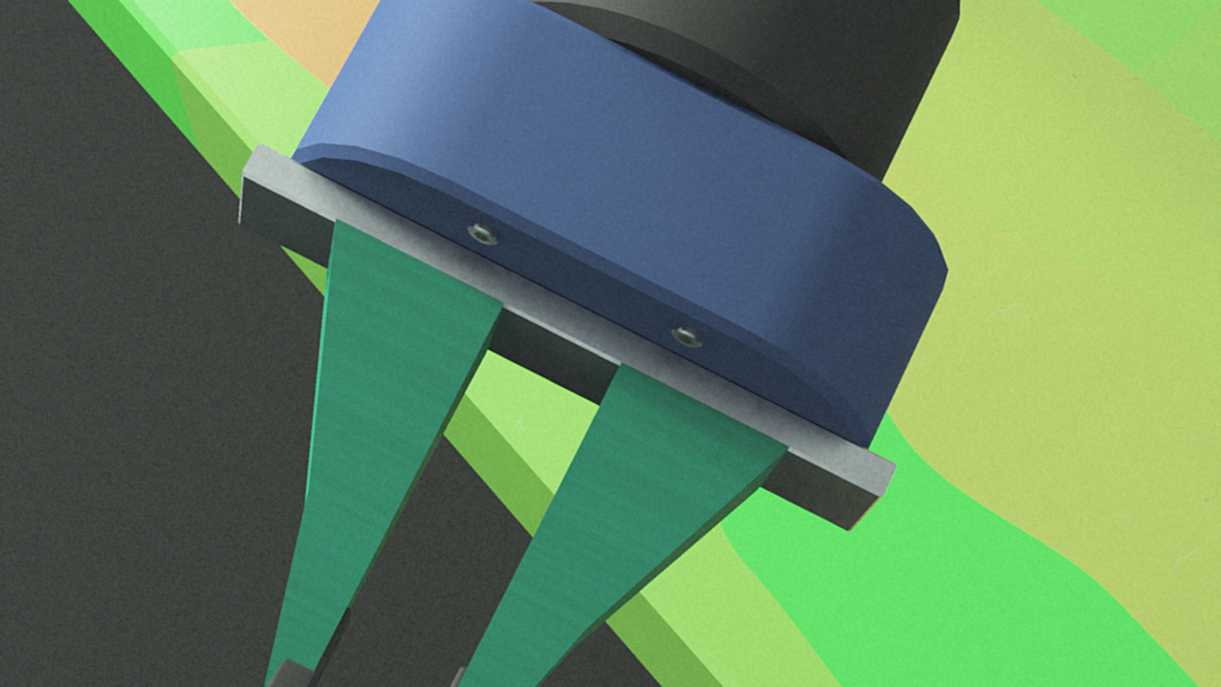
Query: What's the z-distance of the point at (1122, 239) from the camera? Answer in a sentence.
Result: Along the camera's viewing axis, the point at (1122, 239) is 67.6 cm out.
Query: I want to know how far the point at (256, 550) is from the camera. Answer in a sentence.
Result: From the look of it, the point at (256, 550) is 147.4 cm from the camera.
Query: Of the two, the point at (161, 290) and the point at (647, 130), which one is farther back? Answer in a sentence.
Result: Depth comparison of the point at (161, 290) and the point at (647, 130): the farther is the point at (161, 290).
Query: Report the depth value at the point at (684, 618). Answer in a sentence.
Result: Measured from the camera, the point at (684, 618) is 61.1 cm away.
Query: Which is the more faraway one, the point at (324, 437) or the point at (276, 399)? Answer in a sentence.
Result: Depth comparison of the point at (324, 437) and the point at (276, 399): the farther is the point at (276, 399).
Query: Let me check the distance from the point at (647, 130) to the point at (1122, 239). Answer in a sentence.
Result: The actual distance between the point at (647, 130) and the point at (1122, 239) is close to 26.1 cm.
Query: Not the pixel distance, the real one: how far is the point at (324, 437) from the point at (276, 399)? Reply in plain English.
Result: Straight-line distance, the point at (324, 437) to the point at (276, 399): 110.0 cm.
